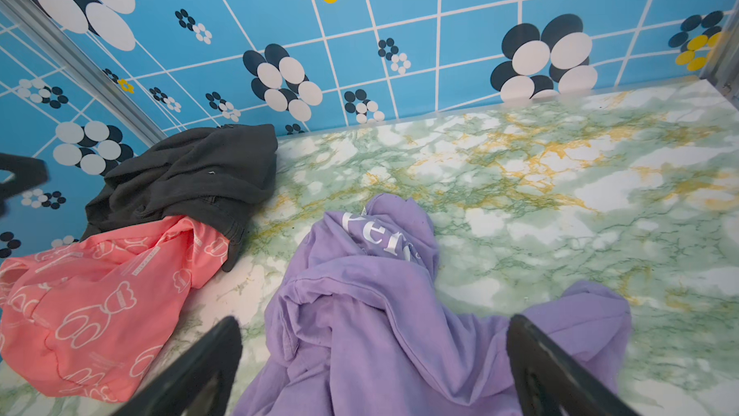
**Tapping the black garment seen at <204, 176> on its right edge sends it which way, toward the centre or away from the centre of the image?**
Away from the centre.

**Rotate the picture 90 degrees clockwise: which edge, bottom or top, is the coral-pink cloth seen at <90, 300> now closer to?**
Top.

